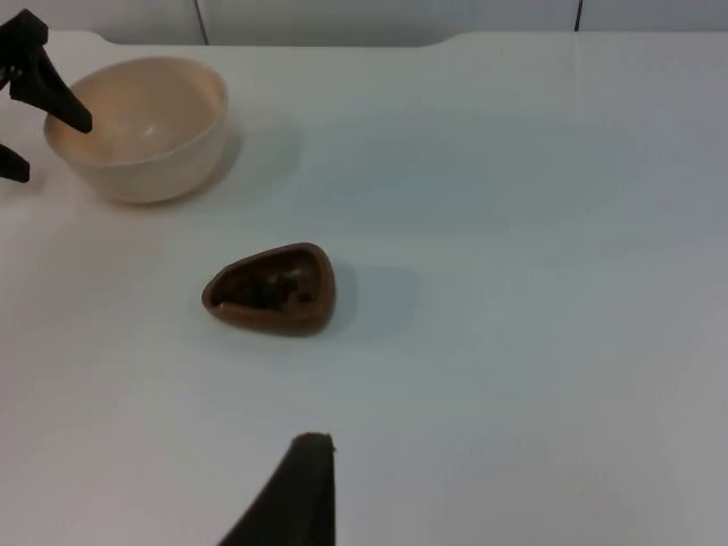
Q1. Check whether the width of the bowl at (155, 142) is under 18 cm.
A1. Yes.

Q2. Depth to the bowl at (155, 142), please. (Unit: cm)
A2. About 62.8 cm.

